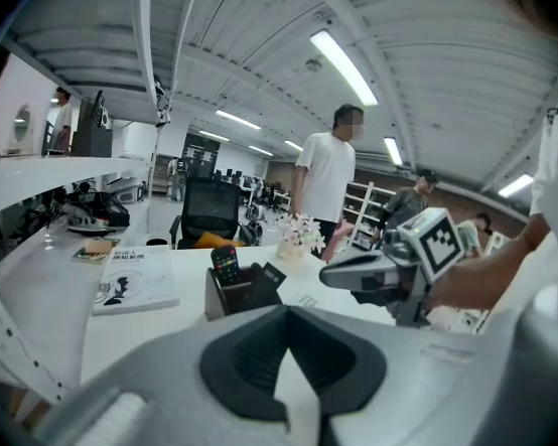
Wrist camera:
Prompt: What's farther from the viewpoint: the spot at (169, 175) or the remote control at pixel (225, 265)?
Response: The spot at (169, 175)

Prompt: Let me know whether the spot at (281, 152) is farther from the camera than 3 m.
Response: Yes

